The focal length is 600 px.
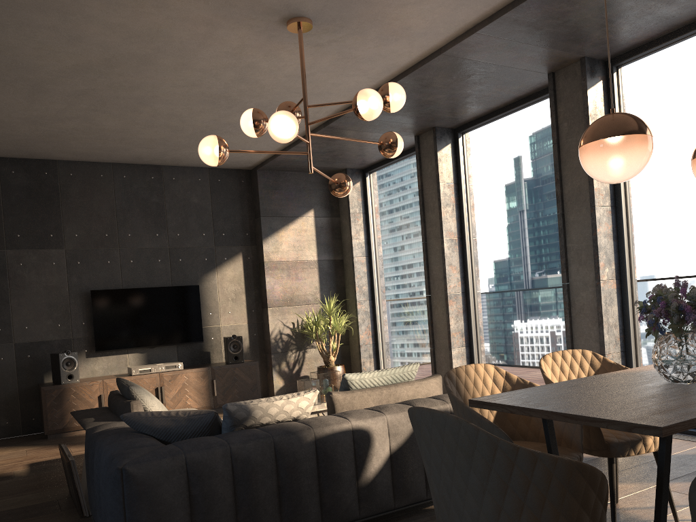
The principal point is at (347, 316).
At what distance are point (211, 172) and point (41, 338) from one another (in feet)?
9.39

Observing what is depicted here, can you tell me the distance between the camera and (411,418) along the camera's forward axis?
6.21 feet

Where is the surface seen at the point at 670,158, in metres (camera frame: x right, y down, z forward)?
(2.46, -1.20, 4.58)

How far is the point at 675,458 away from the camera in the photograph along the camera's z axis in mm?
3919

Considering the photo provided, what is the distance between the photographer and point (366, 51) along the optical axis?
4523 mm

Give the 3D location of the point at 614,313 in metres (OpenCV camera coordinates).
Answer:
(2.18, -0.02, 4.92)

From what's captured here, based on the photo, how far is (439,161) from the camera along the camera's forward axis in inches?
255

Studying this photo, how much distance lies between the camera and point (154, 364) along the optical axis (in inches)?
276

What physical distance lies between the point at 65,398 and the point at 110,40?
3820 millimetres

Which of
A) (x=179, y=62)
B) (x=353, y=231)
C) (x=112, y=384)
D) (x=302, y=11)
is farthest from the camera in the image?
(x=353, y=231)

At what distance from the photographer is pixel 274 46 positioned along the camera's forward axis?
433 centimetres

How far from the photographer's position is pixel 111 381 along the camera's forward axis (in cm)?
656

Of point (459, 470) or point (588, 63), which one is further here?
point (588, 63)

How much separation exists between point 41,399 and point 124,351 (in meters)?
1.08

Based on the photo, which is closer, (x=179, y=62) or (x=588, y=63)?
(x=179, y=62)

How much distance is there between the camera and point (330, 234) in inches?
329

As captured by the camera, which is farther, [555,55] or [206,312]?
[206,312]

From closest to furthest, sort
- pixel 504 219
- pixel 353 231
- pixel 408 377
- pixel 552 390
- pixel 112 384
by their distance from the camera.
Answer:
pixel 552 390 < pixel 408 377 < pixel 504 219 < pixel 112 384 < pixel 353 231

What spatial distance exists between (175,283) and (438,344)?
3.31 meters

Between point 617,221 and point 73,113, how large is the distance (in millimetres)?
4815

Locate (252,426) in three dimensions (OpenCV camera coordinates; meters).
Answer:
(-0.47, 0.54, 2.96)

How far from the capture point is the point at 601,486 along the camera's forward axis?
1697 millimetres

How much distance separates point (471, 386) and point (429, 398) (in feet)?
2.09
